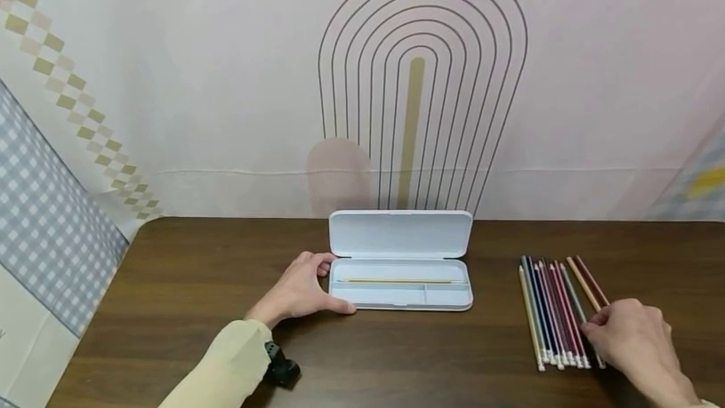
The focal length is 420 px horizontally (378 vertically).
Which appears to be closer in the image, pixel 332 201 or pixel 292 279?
pixel 292 279

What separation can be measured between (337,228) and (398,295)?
139mm

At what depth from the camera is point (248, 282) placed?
64.1 centimetres

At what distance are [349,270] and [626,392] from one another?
0.376 m

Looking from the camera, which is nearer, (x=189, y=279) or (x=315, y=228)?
(x=189, y=279)

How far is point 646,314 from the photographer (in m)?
0.494

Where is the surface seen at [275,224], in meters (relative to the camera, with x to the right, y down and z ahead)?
(-0.157, 0.041, 0.750)

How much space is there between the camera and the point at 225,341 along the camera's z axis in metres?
0.456

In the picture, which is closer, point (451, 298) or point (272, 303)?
point (272, 303)

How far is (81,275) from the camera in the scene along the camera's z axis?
55.8 cm

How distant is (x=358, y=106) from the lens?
1.902 feet

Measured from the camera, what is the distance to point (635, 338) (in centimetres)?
47.0

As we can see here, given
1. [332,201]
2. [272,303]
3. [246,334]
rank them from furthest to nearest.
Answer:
[332,201]
[272,303]
[246,334]

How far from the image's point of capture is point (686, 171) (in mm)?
662

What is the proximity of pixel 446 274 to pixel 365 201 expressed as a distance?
186 millimetres

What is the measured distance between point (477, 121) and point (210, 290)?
0.469 meters

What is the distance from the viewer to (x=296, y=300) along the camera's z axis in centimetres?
53.3

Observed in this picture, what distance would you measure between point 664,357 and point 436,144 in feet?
1.244

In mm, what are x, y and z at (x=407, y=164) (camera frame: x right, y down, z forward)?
(66, -65, 655)

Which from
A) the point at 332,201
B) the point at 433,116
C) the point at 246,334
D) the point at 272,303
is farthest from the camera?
the point at 332,201

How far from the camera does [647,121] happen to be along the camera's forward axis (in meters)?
0.598

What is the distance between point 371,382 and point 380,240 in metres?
0.224

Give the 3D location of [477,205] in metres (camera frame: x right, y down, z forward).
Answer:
(0.185, 0.004, 0.715)
